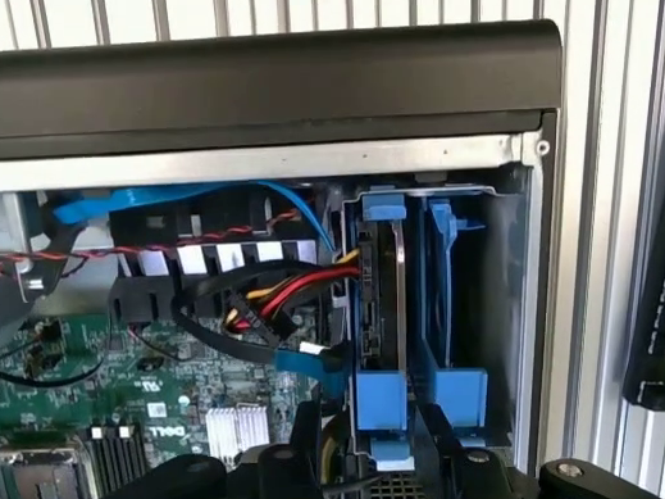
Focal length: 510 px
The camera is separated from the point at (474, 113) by 176 millimetres.
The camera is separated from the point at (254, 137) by 180 millimetres.
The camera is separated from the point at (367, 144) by 179 millimetres.
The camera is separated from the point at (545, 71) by 173 millimetres.
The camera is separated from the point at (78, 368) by 364 millimetres.
